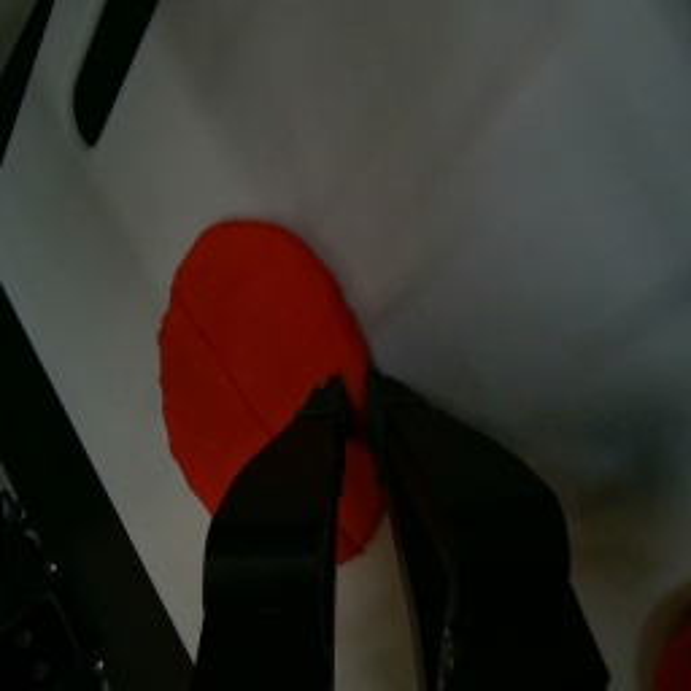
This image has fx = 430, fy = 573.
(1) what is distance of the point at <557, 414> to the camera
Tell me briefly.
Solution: It's about 109 mm away.
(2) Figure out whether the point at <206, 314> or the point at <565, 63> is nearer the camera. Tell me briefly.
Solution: The point at <565, 63> sits closer.
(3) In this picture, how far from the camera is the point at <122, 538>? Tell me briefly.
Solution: Roughly 215 mm.
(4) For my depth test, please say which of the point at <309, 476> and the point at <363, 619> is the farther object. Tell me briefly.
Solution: I'd go with the point at <363, 619>.
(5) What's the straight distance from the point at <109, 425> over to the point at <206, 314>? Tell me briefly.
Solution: Roughly 90 mm in a straight line.
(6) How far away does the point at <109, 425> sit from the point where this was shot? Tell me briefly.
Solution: That's 201 mm.
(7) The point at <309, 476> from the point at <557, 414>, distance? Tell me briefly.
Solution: approx 67 mm
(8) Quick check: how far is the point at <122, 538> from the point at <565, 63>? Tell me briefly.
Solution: Somewhere around 237 mm.
